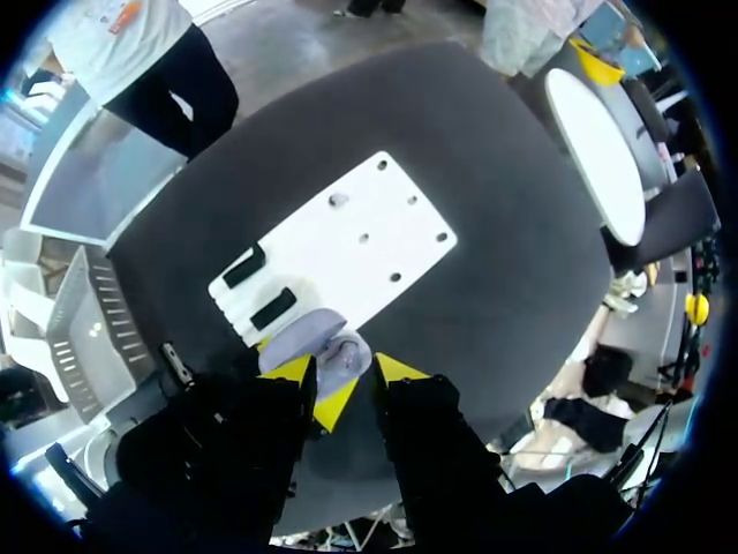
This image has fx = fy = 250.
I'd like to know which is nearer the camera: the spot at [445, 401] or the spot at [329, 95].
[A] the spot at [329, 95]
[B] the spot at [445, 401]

B

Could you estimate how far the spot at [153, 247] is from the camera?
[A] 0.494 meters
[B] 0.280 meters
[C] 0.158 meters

B

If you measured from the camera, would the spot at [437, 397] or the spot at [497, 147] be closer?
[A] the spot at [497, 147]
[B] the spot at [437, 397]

B

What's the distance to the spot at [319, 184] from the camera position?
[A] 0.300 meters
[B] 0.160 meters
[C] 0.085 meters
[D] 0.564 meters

A

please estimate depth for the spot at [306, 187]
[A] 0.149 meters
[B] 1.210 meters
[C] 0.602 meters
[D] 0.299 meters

D

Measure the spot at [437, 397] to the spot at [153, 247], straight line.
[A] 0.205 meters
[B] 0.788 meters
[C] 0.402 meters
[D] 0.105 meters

C

